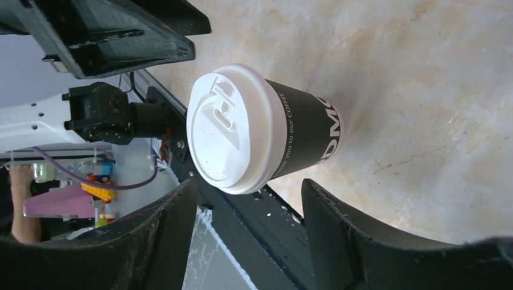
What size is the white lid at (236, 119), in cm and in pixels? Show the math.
Real size: about 8.4 cm
Edges: (236, 64), (236, 193)
Size in pixels = 193 - 64 = 129 px
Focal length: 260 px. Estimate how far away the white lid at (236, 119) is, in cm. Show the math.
Depth = focal length * real size / size in pixels = 260 * 8.4 / 129 = 16.9 cm
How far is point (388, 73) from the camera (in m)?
0.209
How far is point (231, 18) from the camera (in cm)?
35.1
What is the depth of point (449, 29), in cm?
17.9
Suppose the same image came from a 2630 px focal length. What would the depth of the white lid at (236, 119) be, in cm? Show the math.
Depth = focal length * real size / size in pixels = 2630 * 8.4 / 129 = 171.3 cm
